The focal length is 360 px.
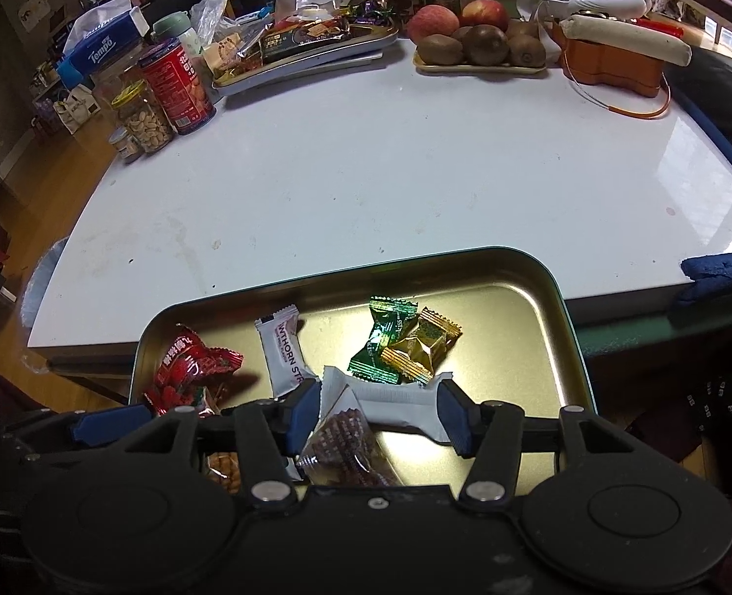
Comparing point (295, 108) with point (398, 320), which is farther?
point (295, 108)

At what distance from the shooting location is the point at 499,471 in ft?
0.198

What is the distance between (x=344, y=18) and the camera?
450mm

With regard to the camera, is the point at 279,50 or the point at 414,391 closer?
the point at 414,391

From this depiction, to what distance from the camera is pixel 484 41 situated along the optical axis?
361 millimetres

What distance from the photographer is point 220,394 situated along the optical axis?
253 millimetres

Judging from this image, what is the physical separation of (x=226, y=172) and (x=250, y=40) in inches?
11.03

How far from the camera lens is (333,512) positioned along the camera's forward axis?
5.2 cm

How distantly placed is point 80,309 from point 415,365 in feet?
1.382

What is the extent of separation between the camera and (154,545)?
0.125ft

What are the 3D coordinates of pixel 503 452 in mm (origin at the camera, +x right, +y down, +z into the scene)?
(28, 32, 67)

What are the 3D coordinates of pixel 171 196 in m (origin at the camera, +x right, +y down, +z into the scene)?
(-0.256, -0.131, 0.419)

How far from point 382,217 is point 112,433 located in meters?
0.264

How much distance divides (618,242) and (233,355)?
313mm

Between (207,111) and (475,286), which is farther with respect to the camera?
(207,111)

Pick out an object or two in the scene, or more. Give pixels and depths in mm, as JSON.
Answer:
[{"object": "brown snack", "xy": [344, 441], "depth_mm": 170}]

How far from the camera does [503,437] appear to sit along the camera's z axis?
74mm

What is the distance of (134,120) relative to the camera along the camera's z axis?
1.481 ft
